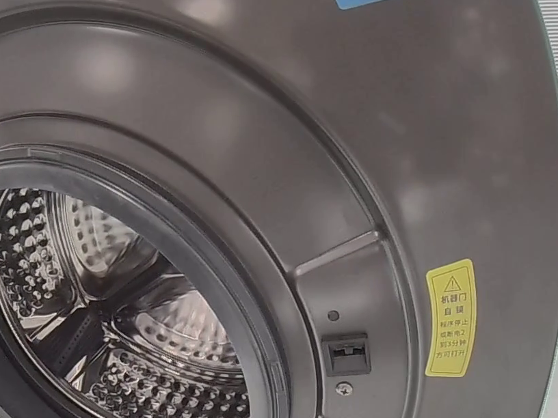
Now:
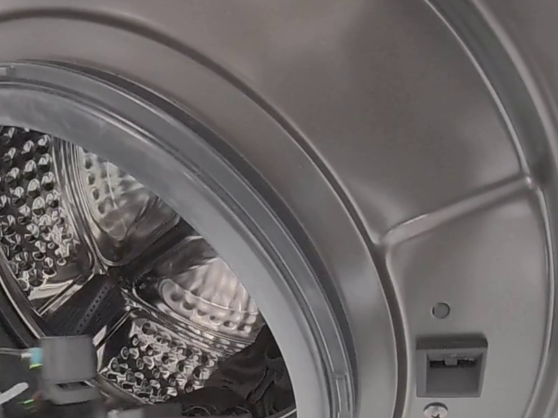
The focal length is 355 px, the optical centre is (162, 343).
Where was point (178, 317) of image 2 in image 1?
[152, 347]
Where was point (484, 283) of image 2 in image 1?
[357, 296]
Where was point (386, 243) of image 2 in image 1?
[295, 274]
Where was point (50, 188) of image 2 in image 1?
[40, 228]
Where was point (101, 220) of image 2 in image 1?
[84, 258]
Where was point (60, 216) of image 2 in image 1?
[48, 254]
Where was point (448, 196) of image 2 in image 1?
[327, 246]
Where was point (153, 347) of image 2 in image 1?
[130, 375]
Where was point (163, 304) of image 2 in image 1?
[138, 336]
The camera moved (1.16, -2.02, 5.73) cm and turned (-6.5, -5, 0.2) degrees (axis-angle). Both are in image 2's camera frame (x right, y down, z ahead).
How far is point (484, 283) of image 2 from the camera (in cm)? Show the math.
In image 1: (357, 296)
Lens distortion: too large to triangulate
Depth by eye ≈ 7.1 cm
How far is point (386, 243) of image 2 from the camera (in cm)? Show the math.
In image 1: (295, 274)
Lens distortion: too large to triangulate
Depth by eye ≈ 8.3 cm
